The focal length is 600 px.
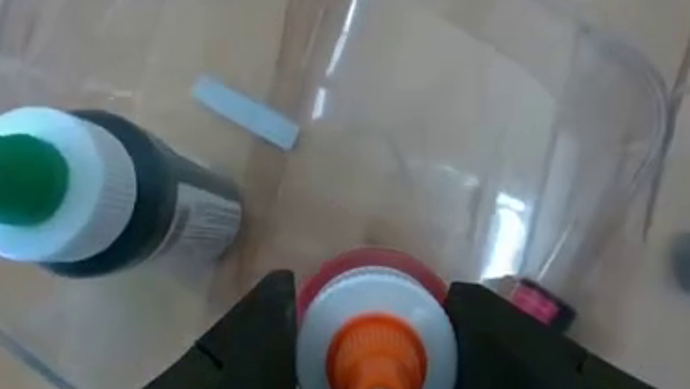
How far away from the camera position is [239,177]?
0.641ft

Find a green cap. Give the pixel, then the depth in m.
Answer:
(72, 197), 0.096 m

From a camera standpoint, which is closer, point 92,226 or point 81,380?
point 92,226

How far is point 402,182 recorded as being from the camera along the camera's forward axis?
193 mm

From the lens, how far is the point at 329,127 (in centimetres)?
19.6

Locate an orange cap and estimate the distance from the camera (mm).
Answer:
(371, 358), 83 mm

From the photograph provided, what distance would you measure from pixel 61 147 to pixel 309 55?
0.378ft

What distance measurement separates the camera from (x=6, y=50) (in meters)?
0.202

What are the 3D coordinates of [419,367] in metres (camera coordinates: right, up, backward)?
(0.011, -0.025, -0.086)

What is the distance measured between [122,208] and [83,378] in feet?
0.377

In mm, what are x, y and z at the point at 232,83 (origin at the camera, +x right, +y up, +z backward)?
(-38, 37, -198)

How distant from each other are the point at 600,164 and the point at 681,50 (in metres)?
0.046

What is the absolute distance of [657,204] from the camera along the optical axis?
190 mm

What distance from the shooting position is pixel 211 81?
19.8cm

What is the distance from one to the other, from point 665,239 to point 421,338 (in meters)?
0.134

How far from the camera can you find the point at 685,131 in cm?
19.2

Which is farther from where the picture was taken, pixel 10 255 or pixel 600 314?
pixel 600 314

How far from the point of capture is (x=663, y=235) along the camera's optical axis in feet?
0.620

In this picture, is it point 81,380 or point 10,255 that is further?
point 81,380
